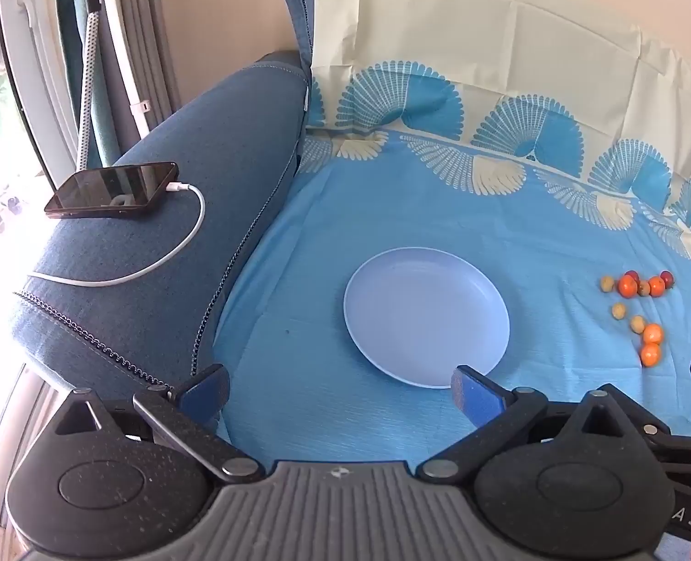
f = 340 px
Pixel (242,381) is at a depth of 33.8 centimetres.
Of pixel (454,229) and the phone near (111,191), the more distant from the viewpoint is pixel (454,229).
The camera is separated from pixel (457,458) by 6.3 centimetres.
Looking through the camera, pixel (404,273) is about 43.0 centimetres away.
